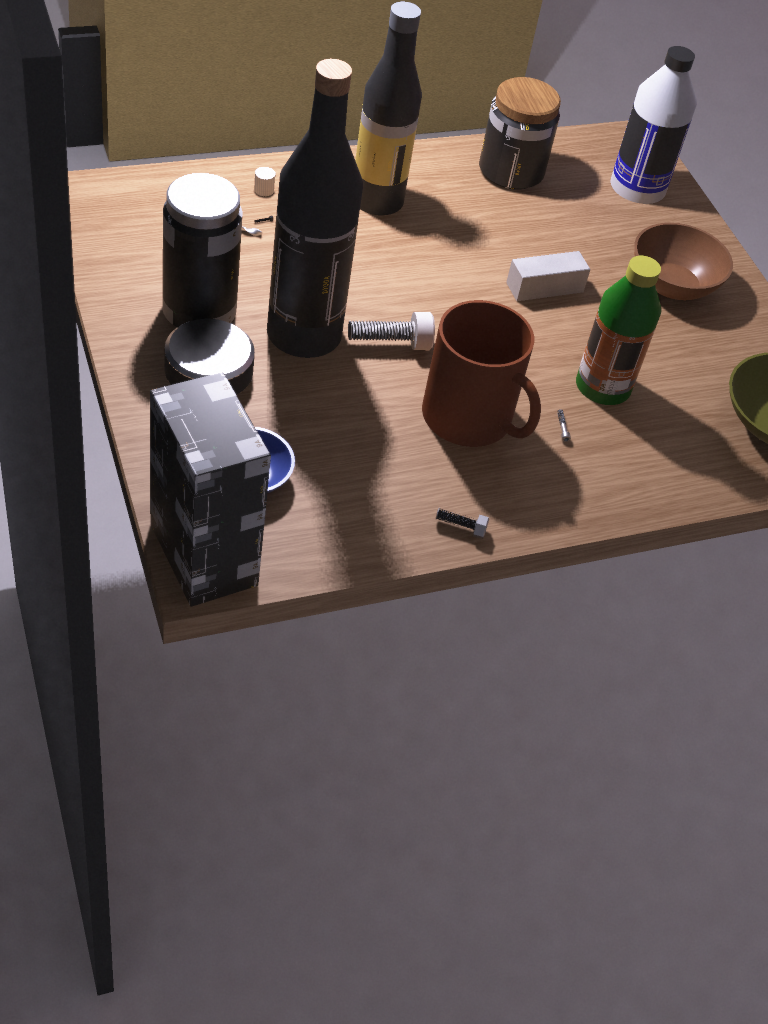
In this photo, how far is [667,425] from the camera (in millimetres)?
1384

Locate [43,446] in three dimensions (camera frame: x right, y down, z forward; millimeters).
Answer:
(-251, -48, 1026)

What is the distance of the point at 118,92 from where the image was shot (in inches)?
102.78

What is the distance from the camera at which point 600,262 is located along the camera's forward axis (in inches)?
60.39

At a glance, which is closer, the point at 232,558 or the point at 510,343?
the point at 232,558

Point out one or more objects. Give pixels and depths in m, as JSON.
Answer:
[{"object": "bolt", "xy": [466, 522], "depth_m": 1.253}, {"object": "bottle", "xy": [316, 226], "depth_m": 1.255}]

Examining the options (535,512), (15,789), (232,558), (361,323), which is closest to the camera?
(232,558)

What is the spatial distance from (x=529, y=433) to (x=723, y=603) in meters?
1.03

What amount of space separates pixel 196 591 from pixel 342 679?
896mm

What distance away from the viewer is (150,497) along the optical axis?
119.3 centimetres

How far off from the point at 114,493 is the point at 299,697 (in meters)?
0.47

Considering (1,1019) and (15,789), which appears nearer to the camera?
(1,1019)

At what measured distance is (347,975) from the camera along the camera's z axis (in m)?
1.75

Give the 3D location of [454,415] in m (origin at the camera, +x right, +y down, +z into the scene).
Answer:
(0.066, -0.090, 1.305)

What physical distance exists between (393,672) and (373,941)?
41.2cm

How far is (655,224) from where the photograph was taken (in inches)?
59.99

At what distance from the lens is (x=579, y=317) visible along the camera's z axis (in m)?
1.47

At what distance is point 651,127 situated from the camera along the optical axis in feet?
5.04
